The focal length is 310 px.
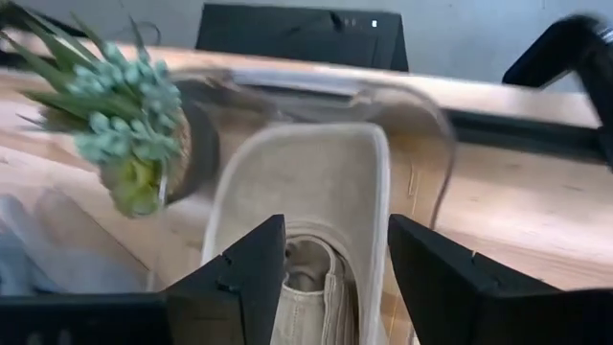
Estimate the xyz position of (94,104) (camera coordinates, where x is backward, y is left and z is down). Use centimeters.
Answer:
(-18.3, 13.0, -4.1)

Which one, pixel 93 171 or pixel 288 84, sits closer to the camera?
pixel 288 84

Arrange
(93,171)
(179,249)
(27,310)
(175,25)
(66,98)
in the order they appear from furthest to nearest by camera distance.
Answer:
(175,25)
(93,171)
(179,249)
(66,98)
(27,310)

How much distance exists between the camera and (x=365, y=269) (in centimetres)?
18.9

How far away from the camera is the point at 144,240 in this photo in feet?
1.025

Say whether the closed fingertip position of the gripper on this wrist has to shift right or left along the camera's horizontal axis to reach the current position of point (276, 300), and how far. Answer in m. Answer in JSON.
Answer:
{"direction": "left", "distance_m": 0.021}

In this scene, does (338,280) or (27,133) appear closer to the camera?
(338,280)

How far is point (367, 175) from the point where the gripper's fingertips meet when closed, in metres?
0.092

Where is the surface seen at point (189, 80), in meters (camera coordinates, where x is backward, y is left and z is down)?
(-0.268, 0.107, -0.081)

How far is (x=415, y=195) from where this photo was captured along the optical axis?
23.0 centimetres

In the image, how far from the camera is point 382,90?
21.9 cm

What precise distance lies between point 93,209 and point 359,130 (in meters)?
0.309

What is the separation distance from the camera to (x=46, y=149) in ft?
1.183

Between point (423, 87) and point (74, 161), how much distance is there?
0.373m

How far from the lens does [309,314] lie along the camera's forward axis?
21.1cm

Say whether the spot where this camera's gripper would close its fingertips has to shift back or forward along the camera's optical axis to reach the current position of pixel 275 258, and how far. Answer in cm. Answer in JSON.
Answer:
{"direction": "back", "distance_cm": 2.5}

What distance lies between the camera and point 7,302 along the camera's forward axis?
0.034 m

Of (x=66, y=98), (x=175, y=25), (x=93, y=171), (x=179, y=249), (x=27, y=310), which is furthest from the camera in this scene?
(x=175, y=25)

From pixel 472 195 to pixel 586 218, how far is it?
0.068 metres

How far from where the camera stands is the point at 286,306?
21.8 cm

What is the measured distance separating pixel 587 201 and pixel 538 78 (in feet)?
0.291

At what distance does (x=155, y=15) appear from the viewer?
3.646 feet

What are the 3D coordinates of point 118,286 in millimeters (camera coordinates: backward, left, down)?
(-304, 192, 112)

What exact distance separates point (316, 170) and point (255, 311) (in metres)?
0.158

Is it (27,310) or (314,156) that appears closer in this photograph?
(27,310)

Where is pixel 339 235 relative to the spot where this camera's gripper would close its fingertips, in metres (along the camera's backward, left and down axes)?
(-0.104, -0.008, 0.024)

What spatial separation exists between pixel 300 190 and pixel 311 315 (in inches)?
3.42
